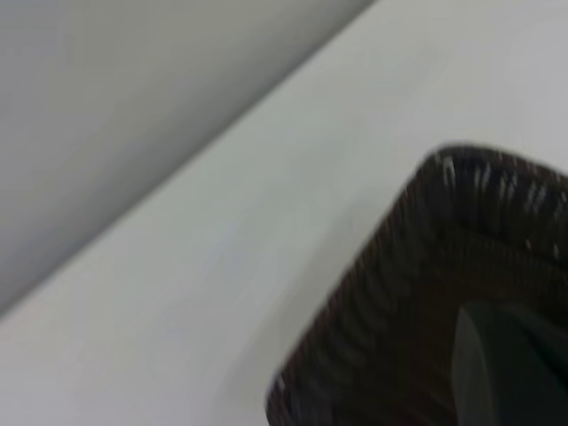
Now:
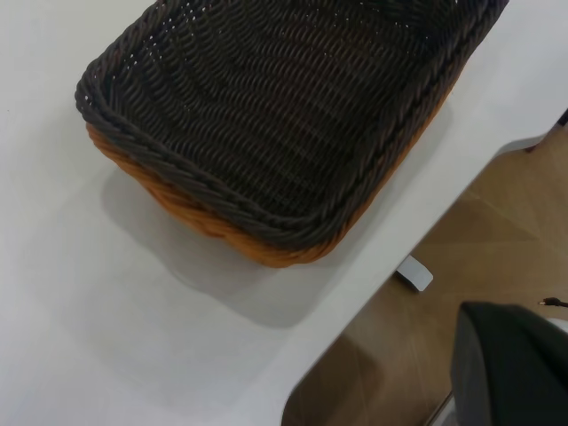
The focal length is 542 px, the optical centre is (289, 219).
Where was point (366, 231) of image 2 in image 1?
out of view
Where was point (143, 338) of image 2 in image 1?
out of view
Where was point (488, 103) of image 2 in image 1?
out of view
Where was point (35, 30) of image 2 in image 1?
[235, 269]
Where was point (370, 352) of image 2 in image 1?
out of view
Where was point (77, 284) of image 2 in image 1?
out of view
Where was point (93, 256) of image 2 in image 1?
out of view
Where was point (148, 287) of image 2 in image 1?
out of view
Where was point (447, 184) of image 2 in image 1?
out of view
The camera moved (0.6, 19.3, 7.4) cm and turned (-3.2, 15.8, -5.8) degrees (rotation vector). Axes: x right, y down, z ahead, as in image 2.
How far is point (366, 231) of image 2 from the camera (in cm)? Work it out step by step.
In image 1: out of view, so can't triangulate
Depth by eye ≈ 47.3 cm
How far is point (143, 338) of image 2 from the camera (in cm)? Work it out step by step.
In image 1: out of view, so can't triangulate
Depth by eye ≈ 42.0 cm
